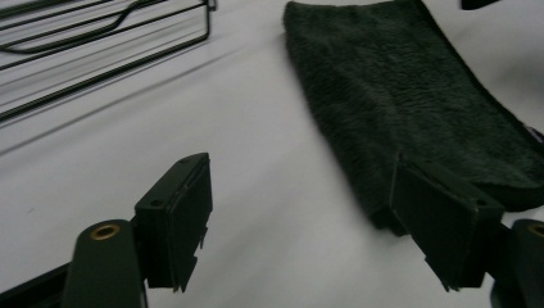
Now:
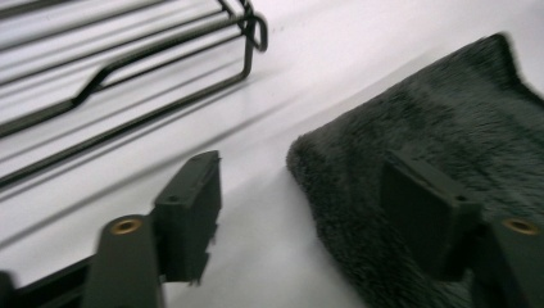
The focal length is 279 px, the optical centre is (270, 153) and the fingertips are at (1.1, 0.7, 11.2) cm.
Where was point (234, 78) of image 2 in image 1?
[199, 38]
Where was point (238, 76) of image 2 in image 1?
[202, 36]
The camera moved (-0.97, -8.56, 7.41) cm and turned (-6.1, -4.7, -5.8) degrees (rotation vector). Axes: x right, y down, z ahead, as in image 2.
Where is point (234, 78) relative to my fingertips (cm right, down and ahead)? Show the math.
Match in image 1: (199, 38)
Lens distortion: small
With the camera's turn undone = (199, 38) rotated by (6.1, 4.7, 5.8) degrees = (234, -2)
Disparity in y = -2 − 78 = -80 px
Pixels from centre = -2 − 153 = -155 px
Depth = (focal length × move down − pixels from centre × move ahead) / disparity = (279 × (-8.56) − (-155) × 7.41) / (-80) = (-2388.24 − (-1148.55)) / (-80) = -1239.69 / (-80) = 15.5 cm
Right of the camera = (x − centre x) × depth / focal length = (234 − 270) × 15.5 / 279 = -2.0 cm
Down from the camera = (y − centre y) × depth / focal length = (78 − 153) × 15.5 / 279 = -4.2 cm
From the fingertips = (right, down, depth) − fingertips = (-2.0, -4.2, 15.5) − (1.1, 0.7, 11.2) = (-3.1, -4.9, 4.3) cm
If I closed now, would that point be between the fingertips? no
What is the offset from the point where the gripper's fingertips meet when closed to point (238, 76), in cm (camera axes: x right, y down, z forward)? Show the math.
Match in image 1: (202, 36)
Lens distortion: small
With the camera's turn undone = (202, 36) rotated by (6.1, 4.7, 5.8) degrees = (237, -4)
Disparity in y = -4 − 76 = -80 px
Pixels from centre = -4 − 153 = -157 px
Depth = (focal length × move down − pixels from centre × move ahead) / disparity = (279 × (-8.56) − (-157) × 7.41) / (-80) = (-2388.24 − (-1163.37)) / (-80) = -1224.87 / (-80) = 15.3 cm
Right of the camera = (x − centre x) × depth / focal length = (238 − 270) × 15.3 / 279 = -1.8 cm
Down from the camera = (y − centre y) × depth / focal length = (76 − 153) × 15.3 / 279 = -4.2 cm
From the fingertips = (right, down, depth) − fingertips = (-1.8, -4.2, 15.3) − (1.1, 0.7, 11.2) = (-2.9, -4.9, 4.1) cm
If I closed now, would that point be between the fingertips? no
